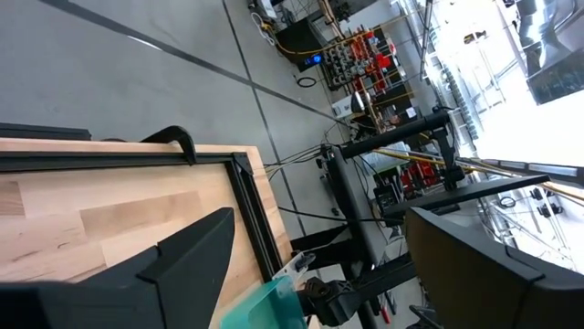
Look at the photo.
Depth of pixel <374, 242> from the viewer? Use a full sentence.
Answer: Pixel <374, 242> lies at roughly 1.07 meters from the camera.
quick q: pixel <318, 77> farther from cam than pixel <366, 308>? Yes or no?
Answer: Yes
Is pixel <78, 74> less than 0.6 meters away from where the picture was taken? Yes or no?
Answer: No
closest to cam between pixel <464, 98> and pixel <187, 118>? Use a full sentence.
Answer: Of pixel <464, 98> and pixel <187, 118>, the shallower in depth is pixel <187, 118>.
Tell me the distance between pixel <318, 77> and pixel <366, 308>. Use a full sentence.
Answer: A straight line from pixel <318, 77> to pixel <366, 308> would be 5.50 meters long.
